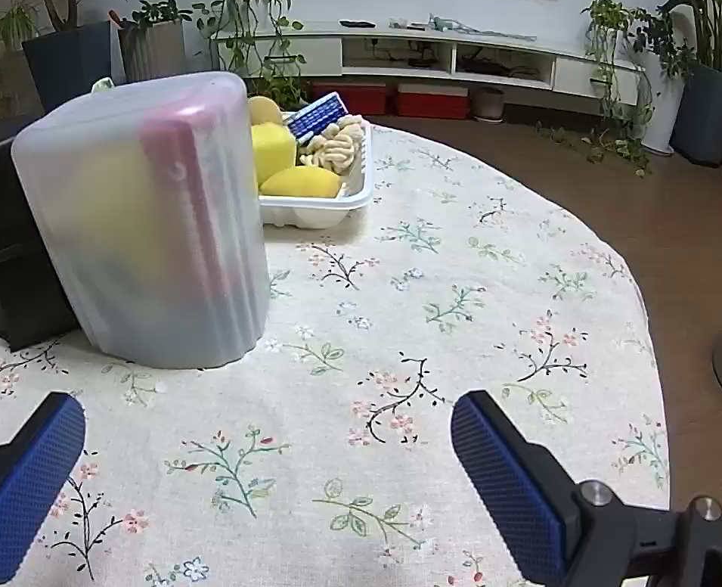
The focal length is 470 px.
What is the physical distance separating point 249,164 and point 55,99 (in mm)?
2043

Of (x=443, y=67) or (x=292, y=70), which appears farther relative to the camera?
(x=443, y=67)

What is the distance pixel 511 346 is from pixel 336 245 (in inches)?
5.27

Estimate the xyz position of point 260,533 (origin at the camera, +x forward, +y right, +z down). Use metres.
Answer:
(0.153, -0.033, 0.090)

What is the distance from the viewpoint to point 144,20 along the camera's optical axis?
59.09 inches

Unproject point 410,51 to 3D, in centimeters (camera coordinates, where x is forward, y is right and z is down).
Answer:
(192.3, 27.2, -109.6)

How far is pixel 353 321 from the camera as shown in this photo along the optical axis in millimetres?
251

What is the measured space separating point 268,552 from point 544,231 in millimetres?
297

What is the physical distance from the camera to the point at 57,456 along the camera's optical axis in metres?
0.082

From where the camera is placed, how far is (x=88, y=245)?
174 millimetres

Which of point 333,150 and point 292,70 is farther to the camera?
point 292,70

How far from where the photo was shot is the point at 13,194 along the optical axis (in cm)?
17.9

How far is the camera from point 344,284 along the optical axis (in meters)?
0.276

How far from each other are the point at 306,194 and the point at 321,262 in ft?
0.166

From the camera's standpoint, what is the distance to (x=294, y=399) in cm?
20.6

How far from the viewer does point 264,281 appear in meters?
0.246

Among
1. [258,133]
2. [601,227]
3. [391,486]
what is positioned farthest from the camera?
[601,227]

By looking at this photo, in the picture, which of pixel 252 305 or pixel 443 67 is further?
pixel 443 67

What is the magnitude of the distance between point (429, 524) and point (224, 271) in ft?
0.443

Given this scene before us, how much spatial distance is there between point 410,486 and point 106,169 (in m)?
0.174

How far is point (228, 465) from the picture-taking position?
175mm

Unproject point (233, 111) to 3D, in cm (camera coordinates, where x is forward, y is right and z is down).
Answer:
(17.9, -5.1, -7.7)

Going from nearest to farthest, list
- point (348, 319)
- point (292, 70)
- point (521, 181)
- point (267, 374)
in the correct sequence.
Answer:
1. point (267, 374)
2. point (348, 319)
3. point (521, 181)
4. point (292, 70)
